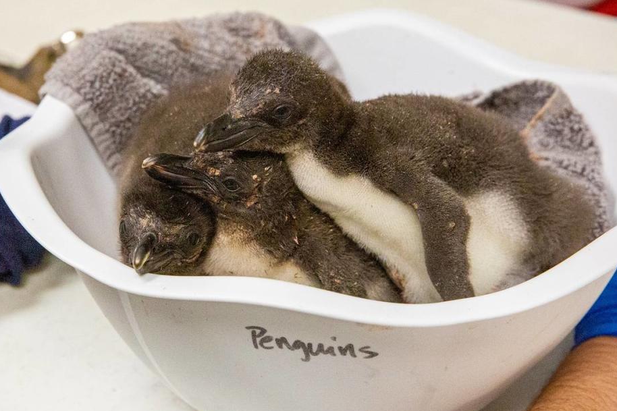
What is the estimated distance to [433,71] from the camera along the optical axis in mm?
948

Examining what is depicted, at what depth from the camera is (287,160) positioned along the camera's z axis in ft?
1.87

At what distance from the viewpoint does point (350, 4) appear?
1.36m

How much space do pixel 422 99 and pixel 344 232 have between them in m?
0.15

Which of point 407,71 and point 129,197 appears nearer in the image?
point 129,197

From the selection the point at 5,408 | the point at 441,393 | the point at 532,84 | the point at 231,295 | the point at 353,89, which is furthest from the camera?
the point at 353,89

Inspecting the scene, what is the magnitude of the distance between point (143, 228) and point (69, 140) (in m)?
0.21

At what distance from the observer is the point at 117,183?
2.57ft

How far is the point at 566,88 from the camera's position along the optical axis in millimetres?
825

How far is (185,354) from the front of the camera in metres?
0.48

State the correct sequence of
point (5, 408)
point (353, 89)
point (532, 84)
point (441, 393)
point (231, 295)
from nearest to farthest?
point (231, 295), point (441, 393), point (5, 408), point (532, 84), point (353, 89)

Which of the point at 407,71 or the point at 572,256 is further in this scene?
the point at 407,71

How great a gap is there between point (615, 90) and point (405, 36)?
0.31m

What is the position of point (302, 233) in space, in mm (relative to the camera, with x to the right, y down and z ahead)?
(-6, 25, 600)

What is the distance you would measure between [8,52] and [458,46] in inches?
31.8

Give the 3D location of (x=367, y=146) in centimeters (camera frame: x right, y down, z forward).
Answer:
(5, -5, 56)

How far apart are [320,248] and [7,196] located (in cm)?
26

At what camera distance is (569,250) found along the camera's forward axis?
63cm

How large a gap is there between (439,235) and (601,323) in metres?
0.19

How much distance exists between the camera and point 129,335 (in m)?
0.51

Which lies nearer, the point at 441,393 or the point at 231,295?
the point at 231,295

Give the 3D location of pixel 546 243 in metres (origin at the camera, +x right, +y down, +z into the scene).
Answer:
(0.22, 0.03, 0.61)

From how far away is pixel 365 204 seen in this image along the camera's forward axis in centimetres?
58
